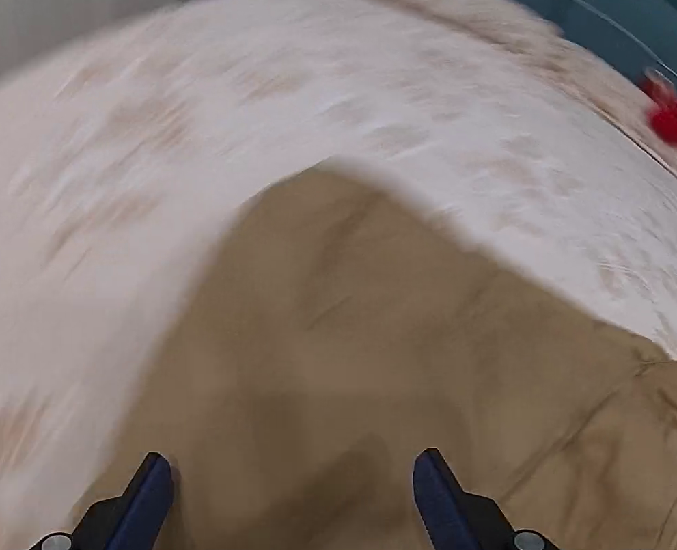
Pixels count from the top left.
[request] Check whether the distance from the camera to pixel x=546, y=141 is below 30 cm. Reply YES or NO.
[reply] NO
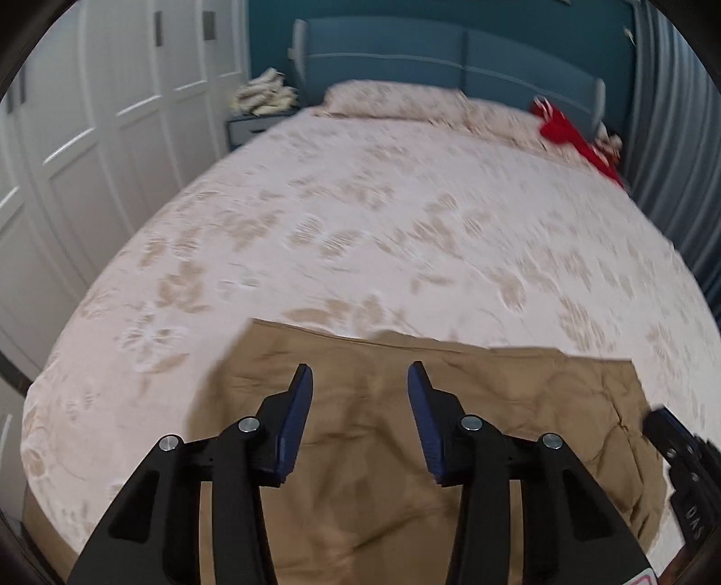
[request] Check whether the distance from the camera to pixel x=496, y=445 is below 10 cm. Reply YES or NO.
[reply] YES
